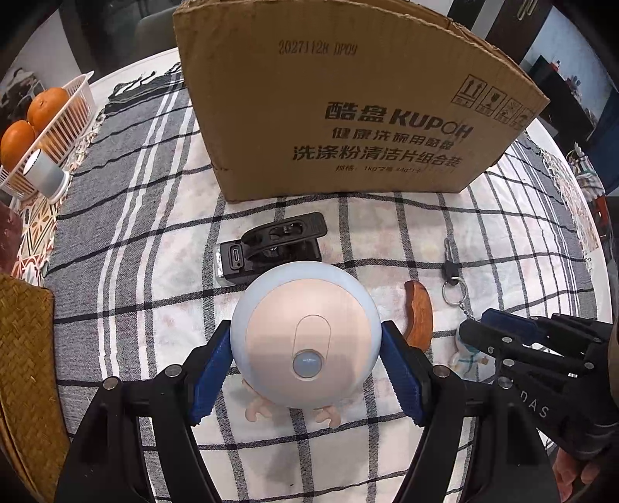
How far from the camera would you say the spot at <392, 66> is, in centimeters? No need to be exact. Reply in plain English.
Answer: The depth is 8 centimetres.
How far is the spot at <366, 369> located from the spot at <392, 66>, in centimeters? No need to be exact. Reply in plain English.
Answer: My estimate is 14 centimetres.
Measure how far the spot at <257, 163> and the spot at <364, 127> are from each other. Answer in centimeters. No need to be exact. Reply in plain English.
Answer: Around 7 centimetres, point to point.
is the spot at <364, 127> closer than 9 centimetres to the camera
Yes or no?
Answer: No.
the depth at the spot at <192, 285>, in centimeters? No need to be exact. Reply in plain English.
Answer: Looks like 16 centimetres.
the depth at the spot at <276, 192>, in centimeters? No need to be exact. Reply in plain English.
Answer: Approximately 18 centimetres.
